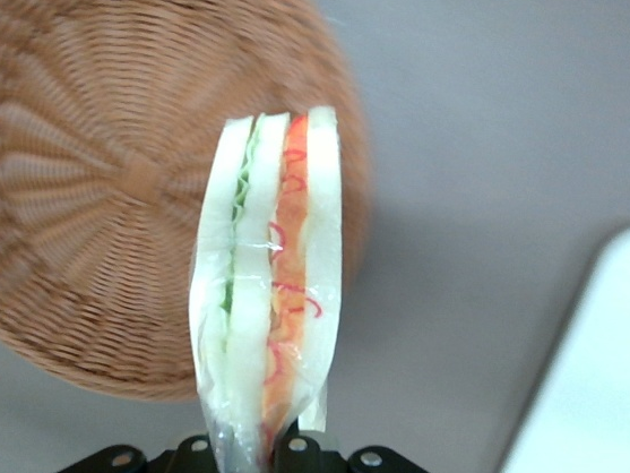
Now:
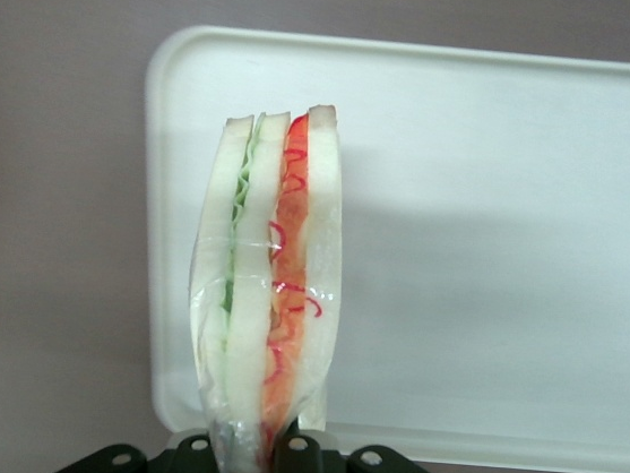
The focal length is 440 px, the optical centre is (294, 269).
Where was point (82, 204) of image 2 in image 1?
[485, 327]
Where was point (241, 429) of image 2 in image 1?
moved
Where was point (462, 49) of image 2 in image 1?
out of view
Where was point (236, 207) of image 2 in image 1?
moved
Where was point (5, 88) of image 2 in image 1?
[459, 231]
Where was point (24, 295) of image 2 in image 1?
[400, 389]
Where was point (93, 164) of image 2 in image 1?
[509, 299]
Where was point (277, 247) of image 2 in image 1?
moved
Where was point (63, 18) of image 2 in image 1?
[534, 188]
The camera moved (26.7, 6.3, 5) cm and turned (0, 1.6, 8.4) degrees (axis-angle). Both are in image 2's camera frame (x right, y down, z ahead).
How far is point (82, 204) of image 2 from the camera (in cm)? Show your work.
In image 1: (485, 327)
Lens distortion: small
Without the rotation = (485, 327) rotated by (0, -1.6, -8.4) degrees = (477, 299)
Disparity in x = 477 - 82 = 395 px
Pixels from centre = 477 - 294 = 183 px
Depth = (focal length * move right - pixels from centre * move ahead) / disparity = (440 * 26.7 - 183 * 5) / 395 = (11748 - 915) / 395 = 10833 / 395 = 27.4 cm
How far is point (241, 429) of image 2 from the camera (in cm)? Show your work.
In image 1: it moved, so can't triangulate
Depth ~ 11.8 cm
